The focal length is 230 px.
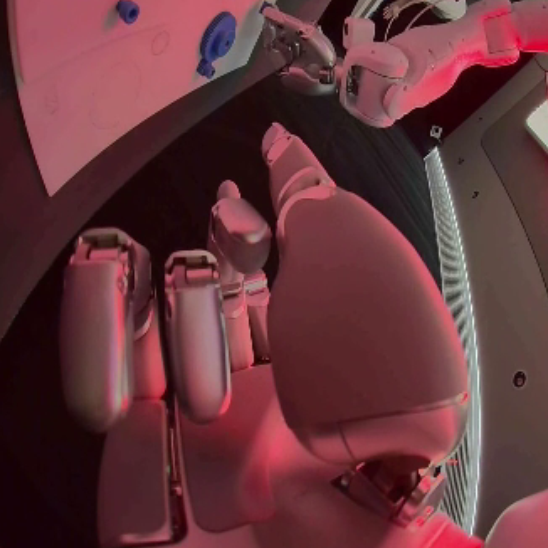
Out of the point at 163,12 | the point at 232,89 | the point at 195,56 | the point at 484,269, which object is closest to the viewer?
the point at 163,12

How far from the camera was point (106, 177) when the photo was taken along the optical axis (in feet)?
0.778

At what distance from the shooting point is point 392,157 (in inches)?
70.62

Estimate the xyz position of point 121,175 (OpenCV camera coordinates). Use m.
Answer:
(-0.218, -0.103, 0.267)

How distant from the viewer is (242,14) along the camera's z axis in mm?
232

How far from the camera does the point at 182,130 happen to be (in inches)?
13.74

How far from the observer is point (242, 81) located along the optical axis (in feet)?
1.425

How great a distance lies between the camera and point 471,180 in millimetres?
1589

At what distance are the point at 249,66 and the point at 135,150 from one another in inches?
11.96

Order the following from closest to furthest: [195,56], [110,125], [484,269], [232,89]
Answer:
1. [110,125]
2. [195,56]
3. [232,89]
4. [484,269]

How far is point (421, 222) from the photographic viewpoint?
166.7cm

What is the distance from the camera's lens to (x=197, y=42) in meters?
0.207

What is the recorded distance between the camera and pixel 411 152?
221.2 cm

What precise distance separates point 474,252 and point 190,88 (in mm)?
1944

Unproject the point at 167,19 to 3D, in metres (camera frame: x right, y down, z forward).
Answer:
(-0.106, -0.185, 0.142)

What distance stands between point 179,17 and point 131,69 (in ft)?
0.208

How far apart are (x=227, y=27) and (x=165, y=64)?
9.1cm

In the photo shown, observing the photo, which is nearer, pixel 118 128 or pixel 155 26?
pixel 155 26

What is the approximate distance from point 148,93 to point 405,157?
8.360ft

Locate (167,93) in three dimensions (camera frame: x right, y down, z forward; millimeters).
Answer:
(-140, -177, 230)

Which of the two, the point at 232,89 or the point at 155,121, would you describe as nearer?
the point at 155,121

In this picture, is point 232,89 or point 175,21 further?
point 232,89

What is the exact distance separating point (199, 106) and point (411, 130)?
312.9 centimetres
